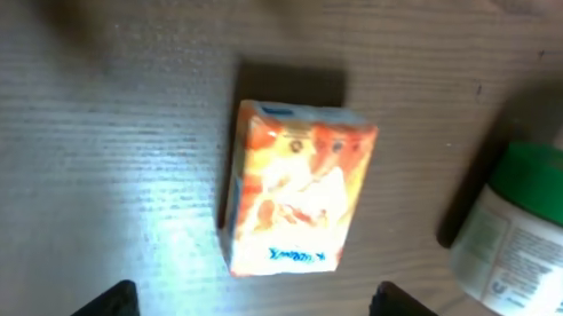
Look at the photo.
Carrying the carton at pixel 298,188 to the jar means a horizontal move to the right in the frame.
In this shot, the vertical image direction of the jar with respect to the carton at pixel 298,188 is down.
